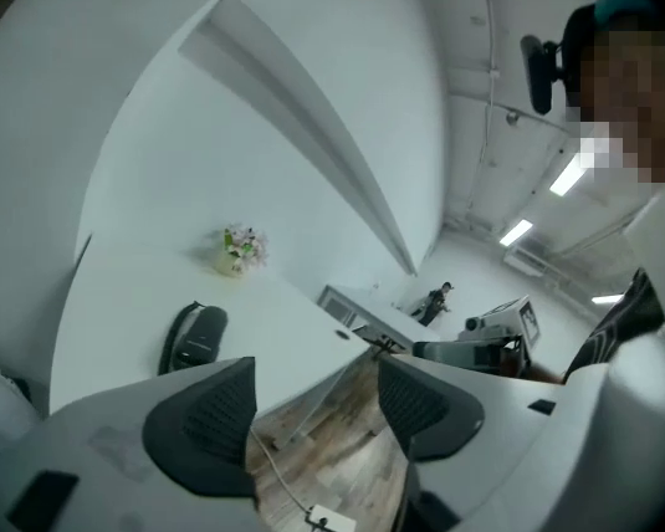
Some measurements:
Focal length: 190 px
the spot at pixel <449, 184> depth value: 309.0 centimeters
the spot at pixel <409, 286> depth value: 475.0 centimeters
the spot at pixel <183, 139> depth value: 38.1 centimeters
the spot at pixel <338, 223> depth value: 119.7 centimeters
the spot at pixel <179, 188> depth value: 43.9 centimeters
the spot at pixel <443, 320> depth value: 421.5 centimeters
